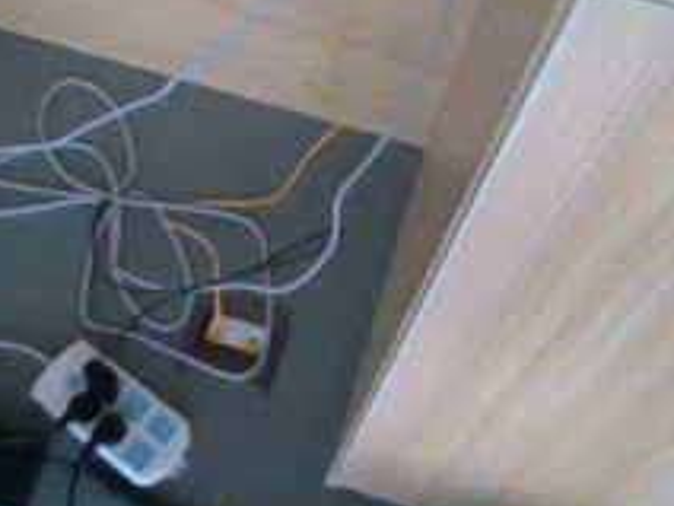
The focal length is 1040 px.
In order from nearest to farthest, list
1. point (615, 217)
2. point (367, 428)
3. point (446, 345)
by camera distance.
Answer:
1. point (615, 217)
2. point (446, 345)
3. point (367, 428)

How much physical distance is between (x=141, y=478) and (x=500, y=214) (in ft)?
1.88

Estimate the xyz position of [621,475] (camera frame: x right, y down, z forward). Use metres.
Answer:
(0.217, 0.173, 0.853)

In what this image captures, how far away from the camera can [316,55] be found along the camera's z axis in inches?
46.18

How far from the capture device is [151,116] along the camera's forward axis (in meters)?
1.23

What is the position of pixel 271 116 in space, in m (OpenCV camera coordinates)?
(-0.081, -0.162, 1.254)

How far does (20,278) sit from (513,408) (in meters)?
0.57

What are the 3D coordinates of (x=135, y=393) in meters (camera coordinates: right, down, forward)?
(-0.209, 0.143, 1.068)

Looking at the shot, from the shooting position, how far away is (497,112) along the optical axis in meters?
0.56

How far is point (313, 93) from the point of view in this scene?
4.034 ft

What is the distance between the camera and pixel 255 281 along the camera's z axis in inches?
45.54

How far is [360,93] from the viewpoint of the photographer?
121.0 cm

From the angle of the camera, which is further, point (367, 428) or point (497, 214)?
point (367, 428)

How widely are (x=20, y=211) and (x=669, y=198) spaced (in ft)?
2.60

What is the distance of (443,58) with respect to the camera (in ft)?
3.74

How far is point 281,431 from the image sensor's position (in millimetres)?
1092

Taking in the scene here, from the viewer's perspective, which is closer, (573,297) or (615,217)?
(615,217)

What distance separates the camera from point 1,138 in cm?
119.1

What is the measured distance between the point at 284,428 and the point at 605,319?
0.50m

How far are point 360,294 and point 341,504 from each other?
9.08 inches

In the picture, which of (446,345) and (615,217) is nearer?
(615,217)

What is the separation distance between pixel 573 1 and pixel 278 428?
2.321 ft

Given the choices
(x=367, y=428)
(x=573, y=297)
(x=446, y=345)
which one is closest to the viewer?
(x=573, y=297)
